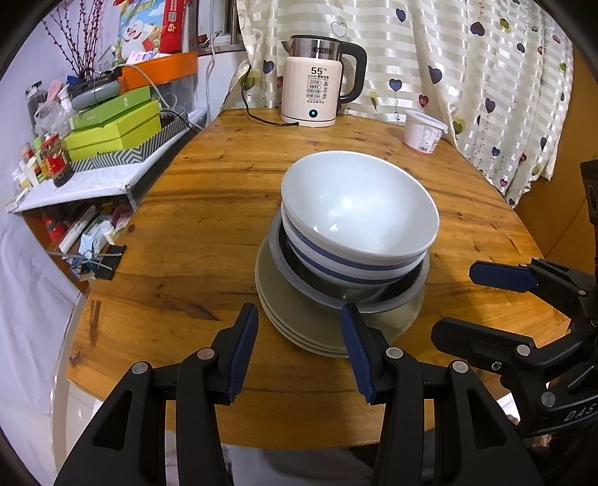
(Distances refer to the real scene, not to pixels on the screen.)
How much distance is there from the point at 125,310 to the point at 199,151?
12.76 inches

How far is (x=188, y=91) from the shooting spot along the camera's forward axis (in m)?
0.54

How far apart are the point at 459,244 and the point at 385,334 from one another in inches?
8.48

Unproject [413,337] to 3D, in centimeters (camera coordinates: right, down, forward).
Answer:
(10.6, 7.9, 18.1)

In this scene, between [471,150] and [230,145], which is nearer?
[230,145]

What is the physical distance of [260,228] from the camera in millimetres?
256

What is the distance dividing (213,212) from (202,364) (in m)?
0.23

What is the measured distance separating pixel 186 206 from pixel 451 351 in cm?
31.2

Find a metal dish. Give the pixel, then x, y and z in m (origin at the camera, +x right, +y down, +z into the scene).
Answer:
[416, 285], at (0.083, 0.024, 0.144)

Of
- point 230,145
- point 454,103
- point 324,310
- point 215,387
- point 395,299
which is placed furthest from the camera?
point 454,103

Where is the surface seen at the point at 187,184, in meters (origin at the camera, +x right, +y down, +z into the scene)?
(-0.165, -0.100, 0.310)

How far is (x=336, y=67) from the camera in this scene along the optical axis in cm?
39.7

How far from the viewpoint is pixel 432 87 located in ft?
1.67

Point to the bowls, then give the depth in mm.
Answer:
(359,213), 187 mm

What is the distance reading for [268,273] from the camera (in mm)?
180

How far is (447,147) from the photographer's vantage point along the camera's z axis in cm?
56.1

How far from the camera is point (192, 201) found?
0.28m

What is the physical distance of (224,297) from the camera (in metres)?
0.20

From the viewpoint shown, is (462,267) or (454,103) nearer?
(462,267)
